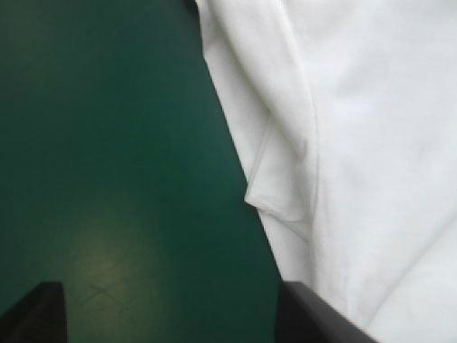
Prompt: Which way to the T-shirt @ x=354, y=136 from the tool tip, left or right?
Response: Hmm, right.

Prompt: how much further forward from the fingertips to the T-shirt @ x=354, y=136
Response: Estimated 14.5 centimetres.

